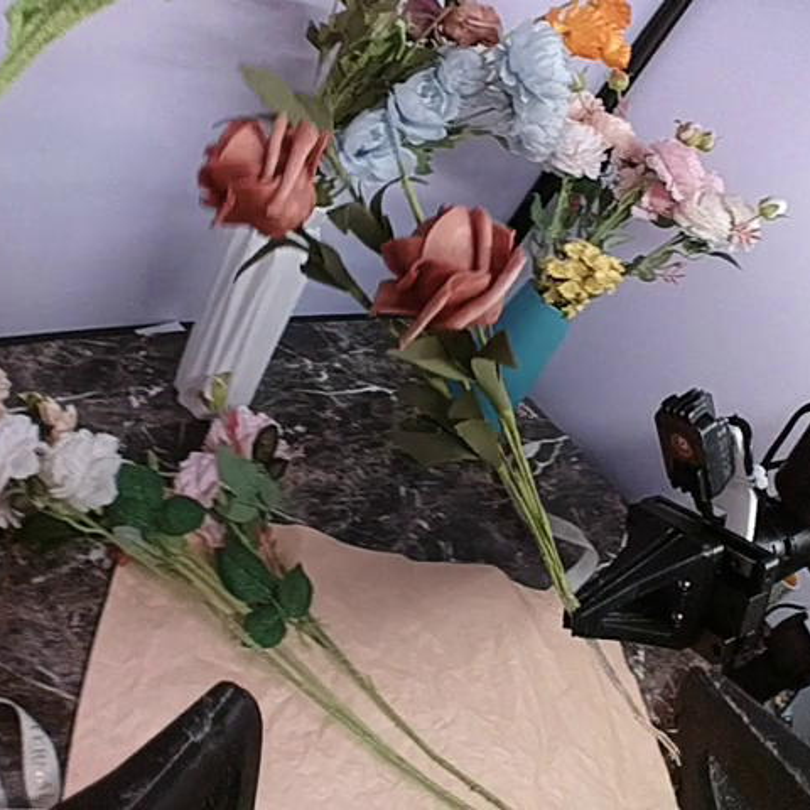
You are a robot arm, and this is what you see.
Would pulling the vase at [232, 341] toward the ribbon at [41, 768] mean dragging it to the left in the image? Yes.
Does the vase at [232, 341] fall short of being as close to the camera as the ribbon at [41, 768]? Yes.
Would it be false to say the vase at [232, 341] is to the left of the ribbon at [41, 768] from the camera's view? Yes.
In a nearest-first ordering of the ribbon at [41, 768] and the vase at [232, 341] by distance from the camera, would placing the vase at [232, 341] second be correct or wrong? Correct.
